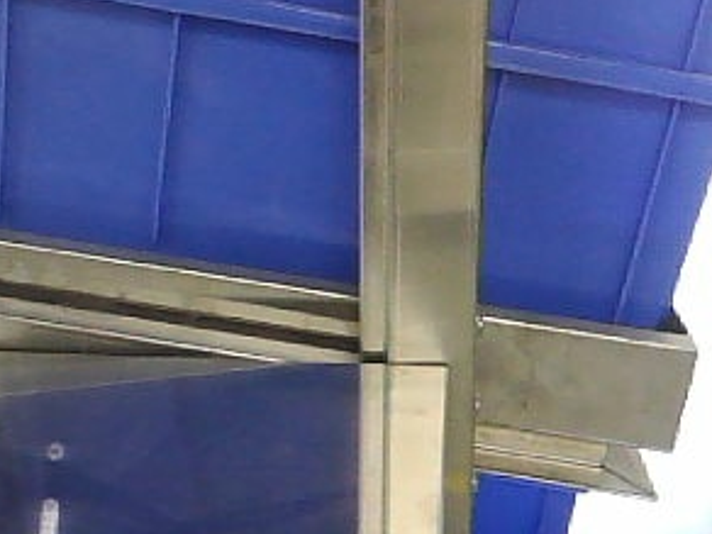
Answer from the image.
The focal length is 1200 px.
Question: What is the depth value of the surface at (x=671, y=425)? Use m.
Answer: Maybe 0.712 metres.

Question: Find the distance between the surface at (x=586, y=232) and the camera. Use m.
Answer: Maybe 0.733 metres.

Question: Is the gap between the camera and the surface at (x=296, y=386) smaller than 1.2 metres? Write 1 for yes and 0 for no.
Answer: 1

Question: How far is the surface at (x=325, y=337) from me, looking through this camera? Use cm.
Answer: 70.2 centimetres or so.

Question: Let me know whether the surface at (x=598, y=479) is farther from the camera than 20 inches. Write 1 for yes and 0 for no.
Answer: 1

